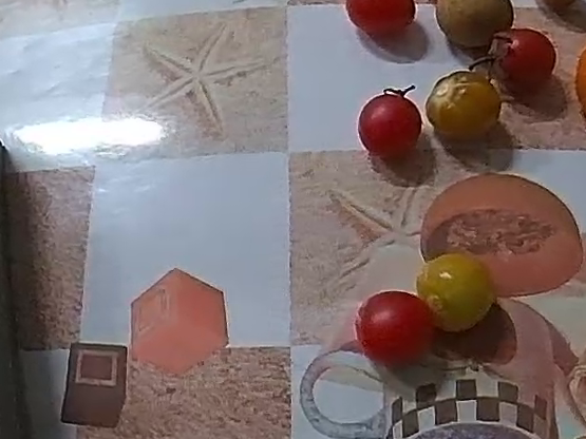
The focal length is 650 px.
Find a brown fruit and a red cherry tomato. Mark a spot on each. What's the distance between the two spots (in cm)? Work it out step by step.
Brown fruit: at (476, 11), depth ≈ 19.7 cm
Red cherry tomato: at (394, 320), depth ≈ 17.4 cm
Difference across the image ≈ 10.8 cm
Depth difference = 19.7 - 17.4 = 2.3 cm
Total distance = sqrt(difference across the image^2 + depth difference^2) = sqrt(10.8^2 + 2.3^2) = 11.0 cm
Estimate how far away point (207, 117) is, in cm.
21.3
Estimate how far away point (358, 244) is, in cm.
19.8
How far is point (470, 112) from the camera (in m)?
0.190
